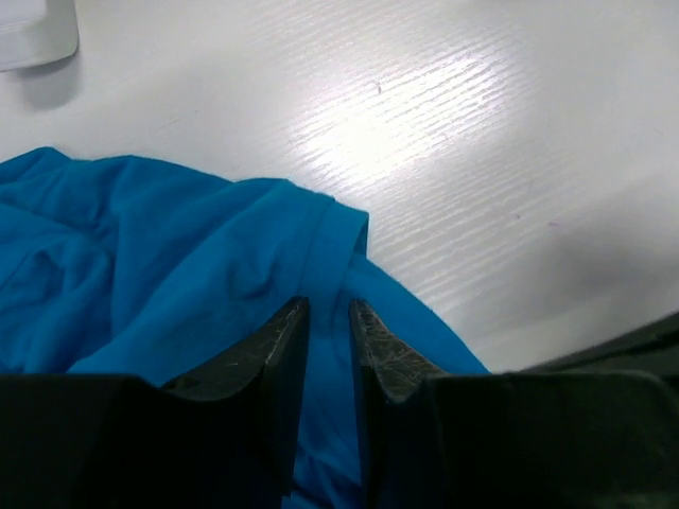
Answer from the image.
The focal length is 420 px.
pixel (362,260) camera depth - 0.166 m
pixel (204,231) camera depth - 0.163 m
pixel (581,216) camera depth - 0.183 m
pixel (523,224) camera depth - 0.184 m
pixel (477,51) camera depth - 0.187 m
